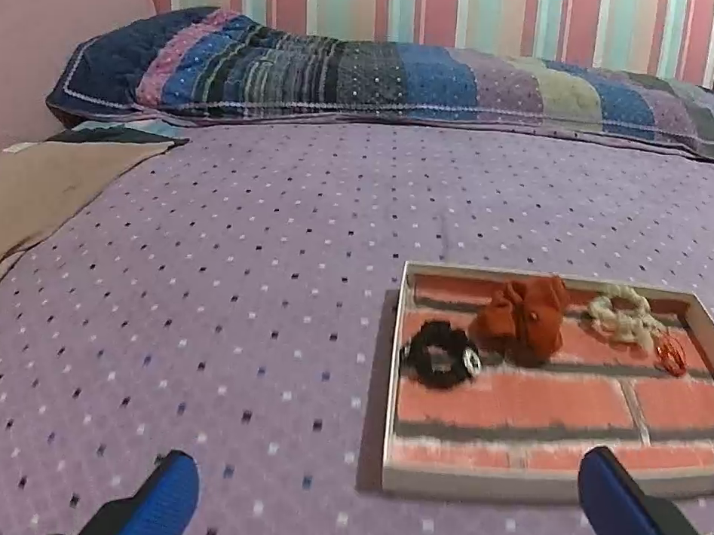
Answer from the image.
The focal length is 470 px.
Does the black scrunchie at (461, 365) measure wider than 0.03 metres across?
Yep
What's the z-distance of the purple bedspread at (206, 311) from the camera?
0.434 metres
